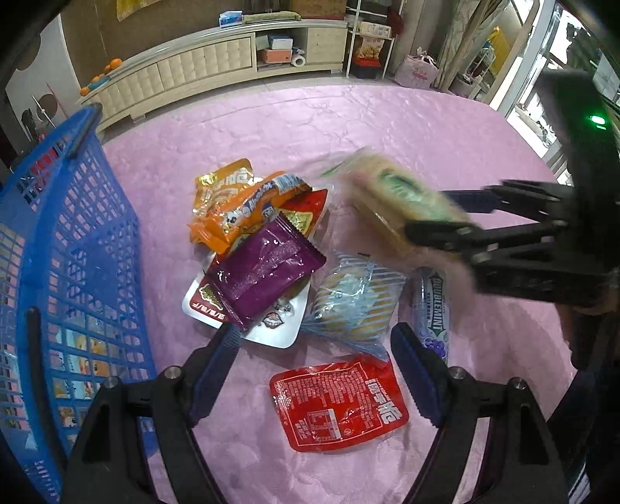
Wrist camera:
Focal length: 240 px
Operator: Tell me the distance from the viewpoint to the red packet at (337,406).
Robot: about 13.2 cm
Operator: Estimate the distance from the camera to the blue-striped cake pack at (352,302).
Robot: about 15.5 cm
Operator: If I drew a straight line from the blue-striped cake pack at (352,302) to the white-and-red packet at (286,327), how long would it be?
Robot: about 4.7 cm
Operator: Which of the Doublemint gum pack at (432,310) and the pink tablecloth at (387,128) is the camera farther from?
Robot: the pink tablecloth
Operator: Is the separation between the purple packet at (267,267) and the camera under 20 cm? (yes/no)
Robot: yes
Operator: Report the point-to-point distance between the point at (176,320) and the Doublemint gum pack at (432,310).
Robot: about 19.4 cm
Operator: Which one is deeper in the image, the point at (156,103) or the point at (200,214)?
Robot: the point at (156,103)
Operator: Report the depth value at the point at (278,234).
Robot: about 17.2 cm
